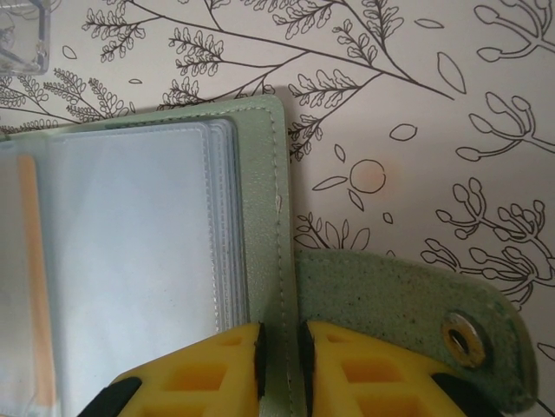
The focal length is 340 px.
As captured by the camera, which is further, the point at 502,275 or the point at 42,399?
the point at 42,399

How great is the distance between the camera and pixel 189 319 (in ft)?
0.315

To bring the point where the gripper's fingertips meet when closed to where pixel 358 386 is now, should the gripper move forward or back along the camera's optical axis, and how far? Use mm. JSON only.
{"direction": "back", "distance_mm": 33}

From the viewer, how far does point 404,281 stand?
0.252 ft

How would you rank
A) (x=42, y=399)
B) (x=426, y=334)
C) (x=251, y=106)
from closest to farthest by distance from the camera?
(x=426, y=334), (x=251, y=106), (x=42, y=399)

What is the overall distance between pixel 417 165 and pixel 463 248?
0.023 meters

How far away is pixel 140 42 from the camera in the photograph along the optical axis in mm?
105

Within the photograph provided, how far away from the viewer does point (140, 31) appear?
0.343 ft

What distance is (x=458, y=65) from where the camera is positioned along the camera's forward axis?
80mm

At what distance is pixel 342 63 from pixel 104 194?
7.8cm

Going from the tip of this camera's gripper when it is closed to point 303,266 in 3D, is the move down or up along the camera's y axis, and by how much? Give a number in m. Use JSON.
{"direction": "up", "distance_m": 0.020}

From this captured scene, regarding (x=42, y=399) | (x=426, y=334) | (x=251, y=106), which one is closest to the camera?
(x=426, y=334)

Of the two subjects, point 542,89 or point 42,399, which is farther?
point 42,399

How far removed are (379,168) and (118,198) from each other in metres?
0.075

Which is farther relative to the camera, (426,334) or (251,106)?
(251,106)

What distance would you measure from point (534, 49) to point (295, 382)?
9.9 cm

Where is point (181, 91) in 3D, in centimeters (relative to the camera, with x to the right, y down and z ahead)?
(-3.0, -3.5, 10.2)

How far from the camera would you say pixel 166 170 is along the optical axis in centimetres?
9.5

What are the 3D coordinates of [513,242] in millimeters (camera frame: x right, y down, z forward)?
(55, 8, 78)

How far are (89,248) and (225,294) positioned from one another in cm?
4.7

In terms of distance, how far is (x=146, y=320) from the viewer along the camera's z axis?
10.0cm

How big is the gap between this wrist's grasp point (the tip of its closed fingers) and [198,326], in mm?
25

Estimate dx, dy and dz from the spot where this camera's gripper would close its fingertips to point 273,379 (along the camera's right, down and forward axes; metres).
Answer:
(-0.003, 0.011, -0.002)

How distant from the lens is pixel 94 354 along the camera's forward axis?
0.350ft

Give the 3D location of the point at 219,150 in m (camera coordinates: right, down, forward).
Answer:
(-0.016, -0.015, 0.090)

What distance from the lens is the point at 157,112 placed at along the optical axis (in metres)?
0.104

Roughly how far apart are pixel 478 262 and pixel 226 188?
6.5 cm
